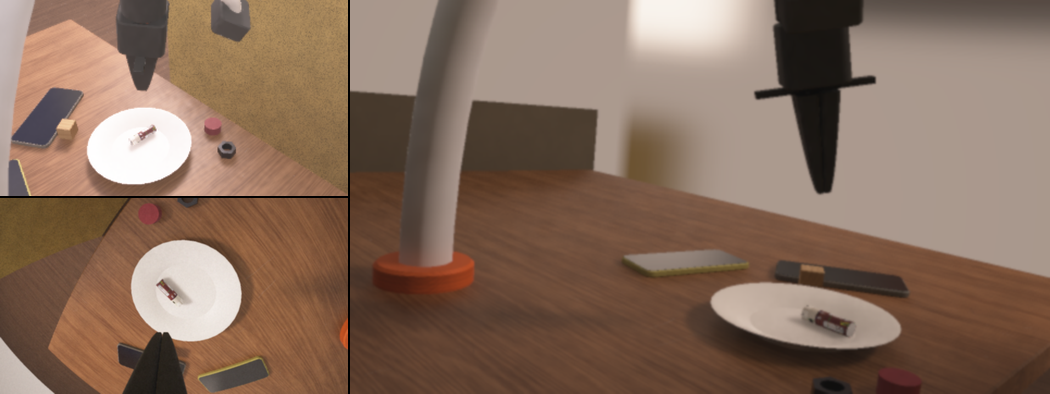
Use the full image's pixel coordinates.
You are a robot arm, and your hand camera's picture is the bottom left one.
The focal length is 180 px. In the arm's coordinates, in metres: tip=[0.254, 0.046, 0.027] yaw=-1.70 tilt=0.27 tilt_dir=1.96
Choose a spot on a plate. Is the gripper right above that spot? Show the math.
Plate: pixel (193, 284)
Spot straight below the gripper: (185, 284)
Error right in the picture ≈ 0.013 m
Error up in the picture ≈ 0.001 m
Picture right, in the arm's axes = (cos(yaw), sin(yaw)) = (cos(-1.70), sin(-1.70)) = (-0.129, -0.992)
Picture up, in the arm's axes = (-sin(yaw), cos(yaw)) = (0.992, -0.129)
Move = error right · picture right + error up · picture up = 0.013 · (-0.129, -0.992) + 0.001 · (0.992, -0.129) = (-0.001, -0.013) m
New position = tip + move = (0.254, 0.046) + (-0.001, -0.013) = (0.253, 0.033) m
Distance to move = √((-0.001)² + (-0.013)²) = 0.013 m
Lined up (within 0.02 m)? 0.013 < 0.02, so yes
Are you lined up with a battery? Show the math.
Battery: pixel (170, 293)
Spot straight below the gripper: (185, 284)
Error right in the picture ≈ -0.021 m
Error up in the picture ≈ -0.011 m
Picture right, in the arm's axes = (cos(yaw), sin(yaw)) = (cos(-1.70), sin(-1.70)) = (-0.129, -0.992)
Picture up, in the arm's axes = (-sin(yaw), cos(yaw)) = (0.992, -0.129)
Move = error right · picture right + error up · picture up = -0.021 · (-0.129, -0.992) + (-0.011) · (0.992, -0.129) = (-0.008, 0.022) m
New position = tip + move = (0.254, 0.046) + (-0.008, 0.022) = (0.246, 0.068) m
Distance to move = √((-0.008)² + 0.022²) = 0.023 m
Lined up (within 0.02 m)? 0.023 ≥ 0.02, so no
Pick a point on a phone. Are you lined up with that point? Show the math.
Phone: pixel (235, 375)
Spot straight below the gripper: (185, 284)
Error right in the picture ≈ 0.113 m
Error up in the picture ≈ -0.191 m
Picture right, in the arm's axes = (cos(yaw), sin(yaw)) = (cos(-1.70), sin(-1.70)) = (-0.129, -0.992)
Picture up, in the arm's axes = (-sin(yaw), cos(yaw)) = (0.992, -0.129)
Move = error right · picture right + error up · picture up = 0.113 · (-0.129, -0.992) + (-0.191) · (0.992, -0.129) = (-0.204, -0.087) m
New position = tip + move = (0.254, 0.046) + (-0.204, -0.087) = (0.050, -0.041) m
Distance to move = √((-0.204)² + (-0.087)²) = 0.222 m
Lined up (within 0.02 m)? 0.222 ≥ 0.02, so no
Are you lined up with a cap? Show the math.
Cap: pixel (149, 213)
Spot straight below the gripper: (185, 284)
Error right in the picture ≈ -0.047 m
Error up in the picture ≈ 0.105 m
Picture right, in the arm's axes = (cos(yaw), sin(yaw)) = (cos(-1.70), sin(-1.70)) = (-0.129, -0.992)
Picture up, in the arm's axes = (-sin(yaw), cos(yaw)) = (0.992, -0.129)
Move = error right · picture right + error up · picture up = -0.047 · (-0.129, -0.992) + 0.105 · (0.992, -0.129) = (0.110, 0.033) m
New position = tip + move = (0.254, 0.046) + (0.110, 0.033) = (0.364, 0.079) m
Distance to move = √(0.110² + 0.033²) = 0.115 m
Lined up (within 0.02 m)? 0.115 ≥ 0.02, so no
